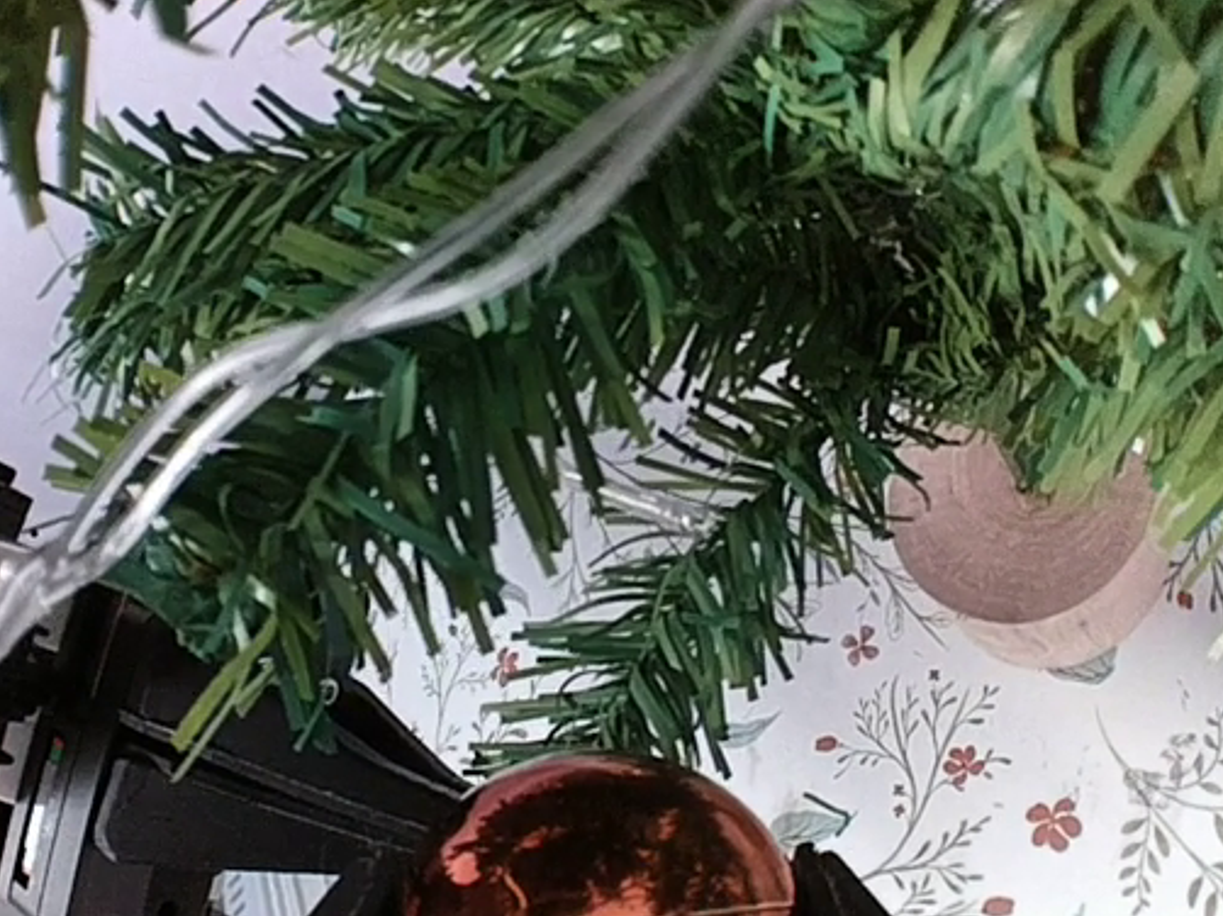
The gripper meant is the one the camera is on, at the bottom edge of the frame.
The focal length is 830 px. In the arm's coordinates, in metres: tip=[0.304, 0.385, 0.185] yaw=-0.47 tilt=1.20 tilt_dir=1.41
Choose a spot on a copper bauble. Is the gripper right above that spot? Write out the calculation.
Copper bauble: at (600, 890)
Where the gripper would land: (597, 897)
Error right in the image ~ 0.016 m
Error up in the image ~ -0.003 m
Image right, in the arm's axes = (cos(yaw), sin(yaw)) = (cos(-0.47), sin(-0.47)) = (0.892, -0.453)
Image up, in the arm's axes = (-sin(yaw), cos(yaw)) = (0.453, 0.892)
Move = error right * image right + error up * image up = 0.016 * (0.892, -0.453) + (-0.003) * (0.453, 0.892) = (0.013, -0.010) m
Goal = tip + move = (0.304, 0.385) + (0.013, -0.010) = (0.317, 0.375) m
Distance to move = sqrt(0.013**2 + (-0.010)**2) = 0.016 m
Lined up (within 0.02 m)? 0.016 < 0.02, so yes
